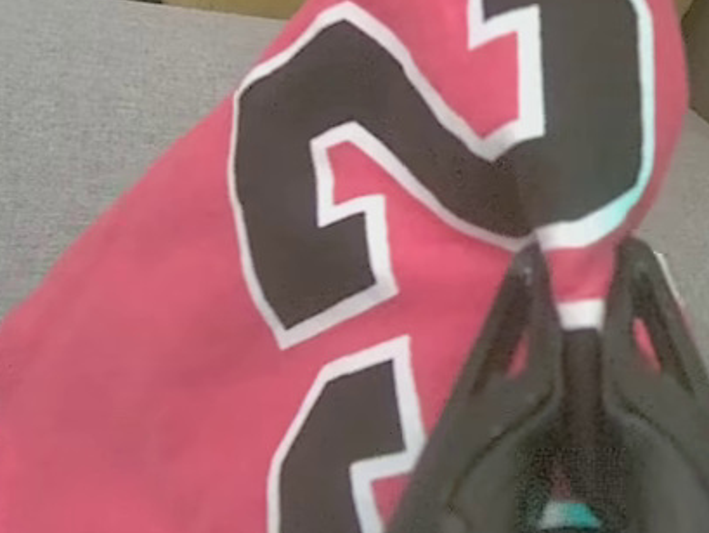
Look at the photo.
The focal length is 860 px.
Camera-to-spot at pixel (619, 56) range?
A) 0.054 metres
B) 0.090 metres
Answer: B
Where along the depth axis is the spot at pixel (285, 485), counting from the camera?
A) 0.189 metres
B) 0.123 metres
Answer: B
For this photo, is the spot at pixel (404, 89) or the garment located at (156, 405) closer to the camera?
A) the garment located at (156, 405)
B) the spot at pixel (404, 89)
Answer: B
Kindly provide the distance between the garment located at (156, 405) and the spot at pixel (404, 89).
A) 0.037 metres
B) 0.076 metres
Answer: B
I need to know: is the spot at pixel (695, 197) nearer the camera than the spot at pixel (579, 155) is?
A) No
B) Yes
Answer: A
Find the depth of the spot at pixel (520, 179).
A) 0.163 metres
B) 0.092 metres
C) 0.052 metres
Answer: B
What's the camera depth reading for the spot at pixel (507, 54)?
A) 0.045 metres
B) 0.021 metres
C) 0.010 metres
D) 0.095 metres
Answer: D
